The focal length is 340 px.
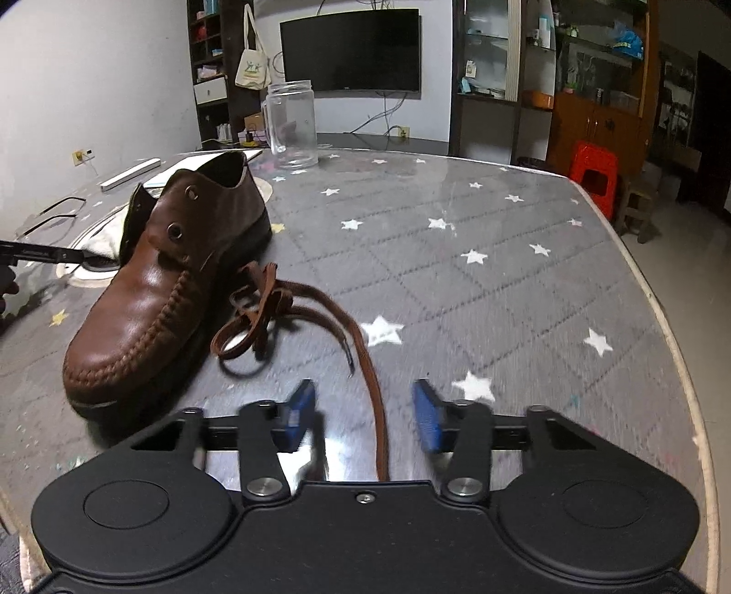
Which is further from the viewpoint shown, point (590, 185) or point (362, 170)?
point (590, 185)

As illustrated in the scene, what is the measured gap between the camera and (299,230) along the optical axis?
0.322 metres

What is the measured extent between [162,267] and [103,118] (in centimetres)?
234.4

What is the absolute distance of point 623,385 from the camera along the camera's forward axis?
16.2 cm

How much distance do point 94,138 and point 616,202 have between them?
331.7 centimetres

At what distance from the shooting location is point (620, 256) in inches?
11.13

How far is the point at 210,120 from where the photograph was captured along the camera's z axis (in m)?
2.308

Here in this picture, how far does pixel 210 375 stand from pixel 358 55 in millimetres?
2446

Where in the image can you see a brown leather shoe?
[169,283]

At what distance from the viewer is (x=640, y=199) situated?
5.209 feet

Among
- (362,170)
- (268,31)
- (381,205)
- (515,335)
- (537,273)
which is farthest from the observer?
(268,31)

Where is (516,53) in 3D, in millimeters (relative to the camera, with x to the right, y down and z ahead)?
(796, -1321, 1310)

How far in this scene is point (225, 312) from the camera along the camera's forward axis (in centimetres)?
22.5

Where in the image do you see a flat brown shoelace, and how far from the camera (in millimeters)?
[292, 315], 226 millimeters

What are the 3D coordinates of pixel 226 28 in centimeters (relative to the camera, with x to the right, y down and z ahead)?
(-102.7, -201.6, 172.5)

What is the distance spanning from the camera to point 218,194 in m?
0.211

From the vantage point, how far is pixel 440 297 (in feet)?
0.770

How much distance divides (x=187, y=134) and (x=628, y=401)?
9.685 feet

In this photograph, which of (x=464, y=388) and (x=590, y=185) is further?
(x=590, y=185)
